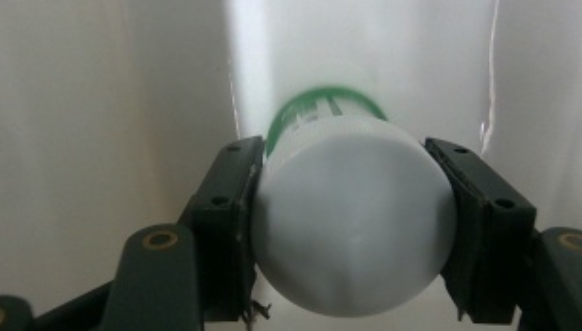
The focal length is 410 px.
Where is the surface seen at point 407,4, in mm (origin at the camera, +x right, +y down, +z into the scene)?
(34, -47, 117)

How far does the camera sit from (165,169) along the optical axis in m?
0.141

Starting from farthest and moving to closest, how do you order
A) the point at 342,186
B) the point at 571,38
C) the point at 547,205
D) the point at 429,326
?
the point at 429,326, the point at 547,205, the point at 571,38, the point at 342,186

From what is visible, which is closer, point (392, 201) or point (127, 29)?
point (392, 201)

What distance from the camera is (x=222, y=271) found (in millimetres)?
77

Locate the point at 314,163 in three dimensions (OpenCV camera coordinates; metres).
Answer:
(0.004, 0.000, 0.077)

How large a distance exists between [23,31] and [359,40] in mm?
102

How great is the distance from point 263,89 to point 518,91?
0.080m

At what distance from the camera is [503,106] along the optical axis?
0.418 feet

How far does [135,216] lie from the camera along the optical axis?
0.148m

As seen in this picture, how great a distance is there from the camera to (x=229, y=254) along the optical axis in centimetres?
7.6

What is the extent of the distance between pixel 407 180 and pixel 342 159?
13mm

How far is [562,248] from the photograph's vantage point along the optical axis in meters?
0.067

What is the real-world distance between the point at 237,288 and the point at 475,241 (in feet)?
0.147

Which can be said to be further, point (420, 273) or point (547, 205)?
point (547, 205)

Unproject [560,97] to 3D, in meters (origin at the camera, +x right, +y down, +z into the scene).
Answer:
(0.085, -0.021, 0.126)

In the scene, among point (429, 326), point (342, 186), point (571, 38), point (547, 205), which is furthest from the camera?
point (429, 326)

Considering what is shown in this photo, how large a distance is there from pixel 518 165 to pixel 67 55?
0.149 meters

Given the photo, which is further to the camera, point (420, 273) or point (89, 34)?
point (89, 34)

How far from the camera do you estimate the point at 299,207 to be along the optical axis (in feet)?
0.255

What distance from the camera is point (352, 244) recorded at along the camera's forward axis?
78mm

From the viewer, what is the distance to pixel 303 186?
0.077 m

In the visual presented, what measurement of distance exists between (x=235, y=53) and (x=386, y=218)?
0.074 m
